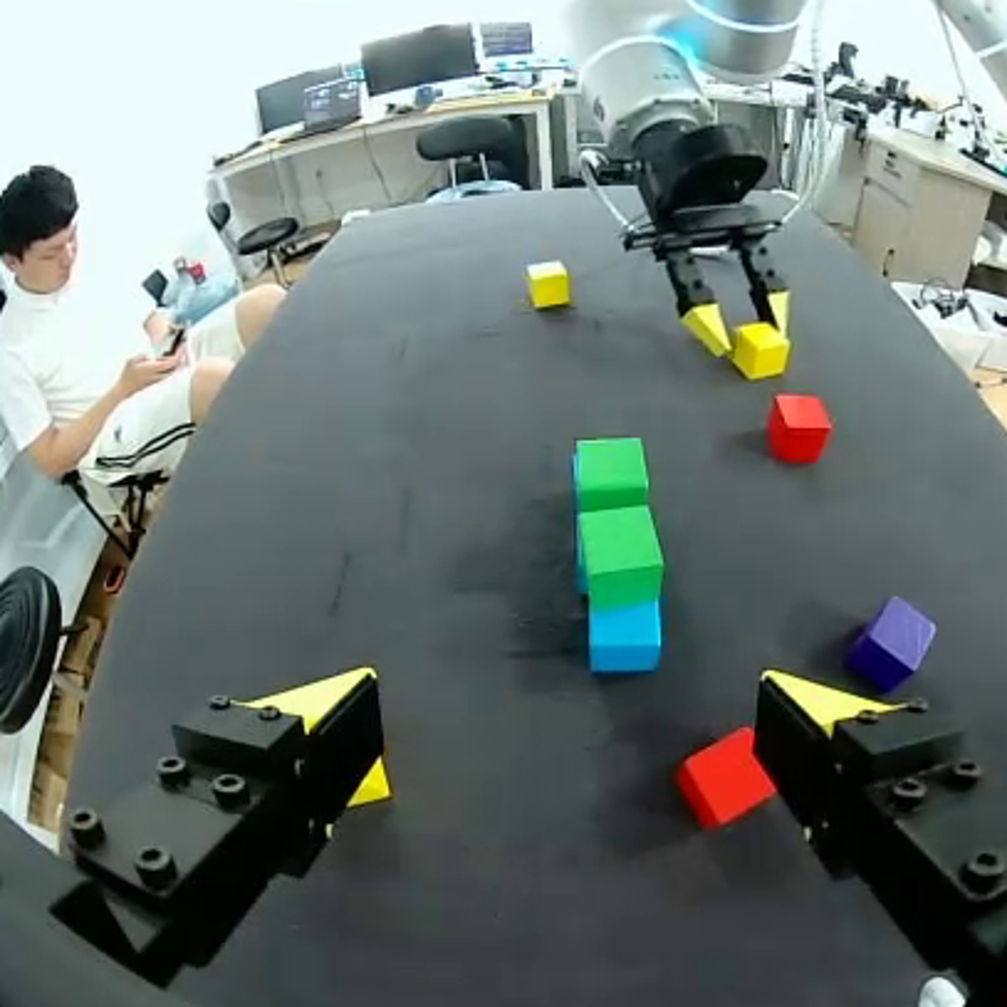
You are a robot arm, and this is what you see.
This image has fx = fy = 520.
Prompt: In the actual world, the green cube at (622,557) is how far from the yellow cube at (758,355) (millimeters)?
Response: It's about 224 mm.

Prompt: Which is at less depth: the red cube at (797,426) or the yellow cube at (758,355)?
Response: The red cube sits closer.

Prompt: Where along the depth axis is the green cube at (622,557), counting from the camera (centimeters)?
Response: About 20.2 cm.

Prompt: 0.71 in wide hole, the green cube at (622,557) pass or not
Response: no

